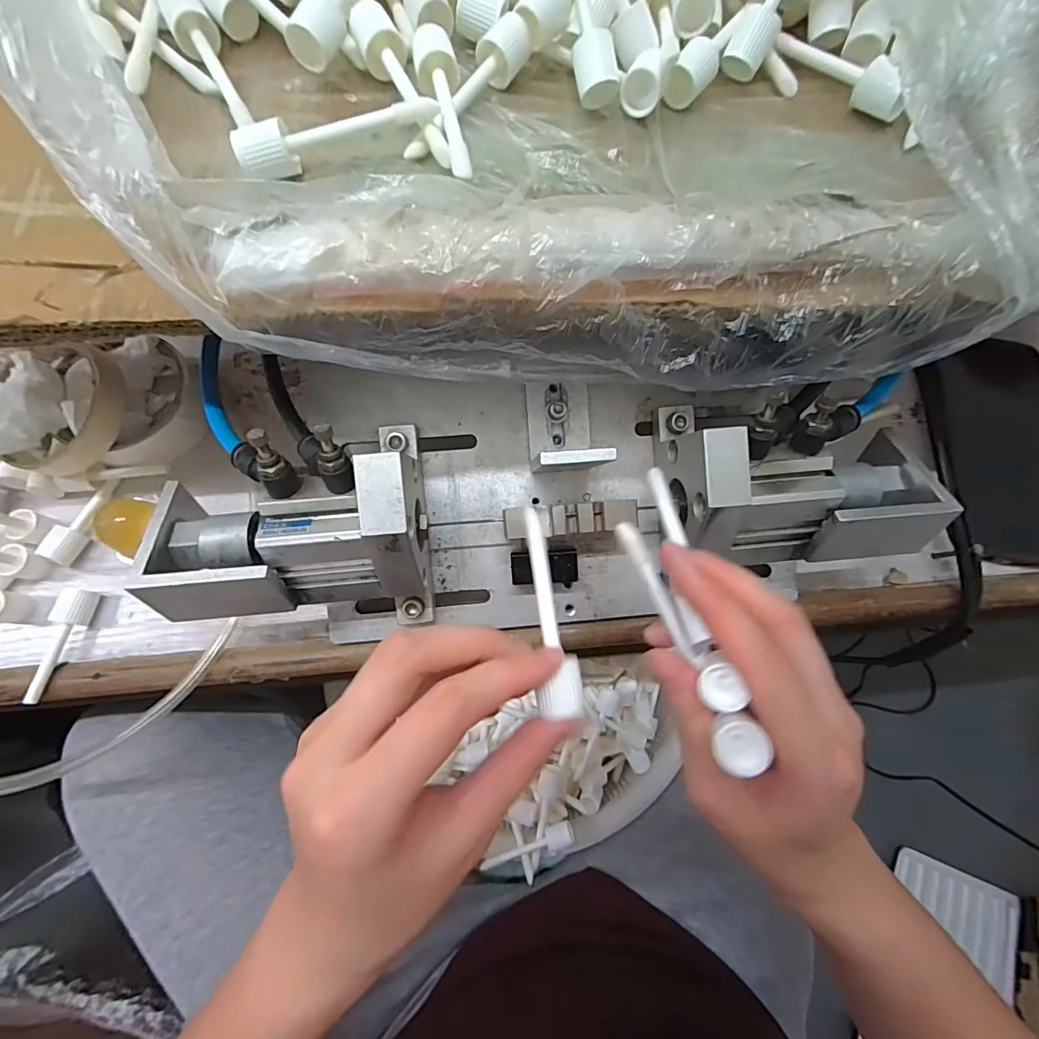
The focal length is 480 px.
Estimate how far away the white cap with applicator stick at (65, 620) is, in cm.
28.3
